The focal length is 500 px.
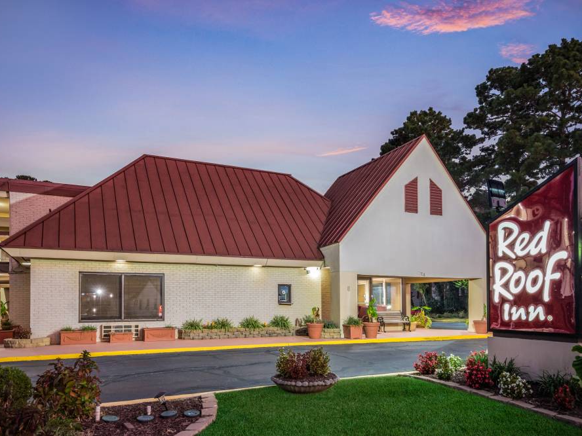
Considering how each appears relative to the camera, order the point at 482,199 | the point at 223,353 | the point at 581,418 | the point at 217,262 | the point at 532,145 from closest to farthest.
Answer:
the point at 581,418 → the point at 223,353 → the point at 217,262 → the point at 532,145 → the point at 482,199

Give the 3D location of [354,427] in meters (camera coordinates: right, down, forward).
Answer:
(1.03, 3.38, 8.15)

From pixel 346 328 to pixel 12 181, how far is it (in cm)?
1722

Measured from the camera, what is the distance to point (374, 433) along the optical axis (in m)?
7.87

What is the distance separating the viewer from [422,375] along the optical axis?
1223 cm

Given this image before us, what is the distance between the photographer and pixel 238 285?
24159mm

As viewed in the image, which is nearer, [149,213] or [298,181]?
[149,213]

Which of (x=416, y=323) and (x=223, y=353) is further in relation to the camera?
(x=416, y=323)

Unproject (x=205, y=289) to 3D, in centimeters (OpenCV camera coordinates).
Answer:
(-398, 334, 2338)

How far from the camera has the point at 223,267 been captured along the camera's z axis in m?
23.9

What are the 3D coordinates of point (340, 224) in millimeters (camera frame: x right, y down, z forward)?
(2575, 325, 26425)

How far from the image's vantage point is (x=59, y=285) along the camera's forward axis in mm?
20481

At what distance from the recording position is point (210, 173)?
2821cm

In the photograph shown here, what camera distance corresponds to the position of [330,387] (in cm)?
1046

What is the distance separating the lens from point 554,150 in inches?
1579

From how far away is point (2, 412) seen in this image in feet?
18.3

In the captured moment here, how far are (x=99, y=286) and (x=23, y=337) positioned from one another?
11.7 ft

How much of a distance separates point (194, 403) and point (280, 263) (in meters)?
15.0

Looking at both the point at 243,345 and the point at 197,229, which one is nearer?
the point at 243,345

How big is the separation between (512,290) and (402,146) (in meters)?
18.9

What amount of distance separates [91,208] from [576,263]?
19180 millimetres

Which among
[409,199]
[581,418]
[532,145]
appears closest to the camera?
[581,418]

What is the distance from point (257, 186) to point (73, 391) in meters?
22.3
